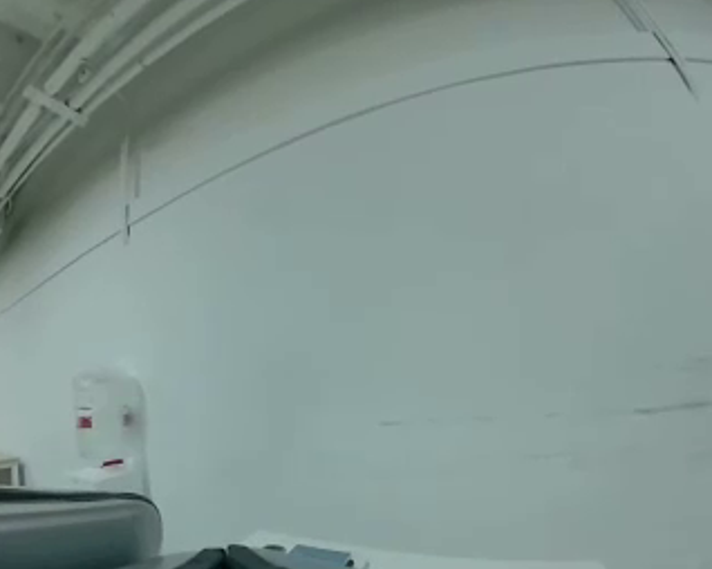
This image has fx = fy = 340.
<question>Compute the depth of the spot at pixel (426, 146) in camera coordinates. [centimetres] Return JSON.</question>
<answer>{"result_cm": 120.2}</answer>
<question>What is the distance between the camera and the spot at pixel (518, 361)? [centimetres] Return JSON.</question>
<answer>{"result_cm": 96.1}</answer>
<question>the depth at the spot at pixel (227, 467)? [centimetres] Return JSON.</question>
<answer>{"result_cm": 109.3}</answer>
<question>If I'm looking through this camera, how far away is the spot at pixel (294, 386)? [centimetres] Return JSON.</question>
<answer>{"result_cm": 111.6}</answer>
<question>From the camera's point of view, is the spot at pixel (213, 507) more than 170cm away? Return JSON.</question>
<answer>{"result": false}</answer>
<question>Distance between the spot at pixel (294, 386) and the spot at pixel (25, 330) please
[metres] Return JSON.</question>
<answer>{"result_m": 2.462}</answer>
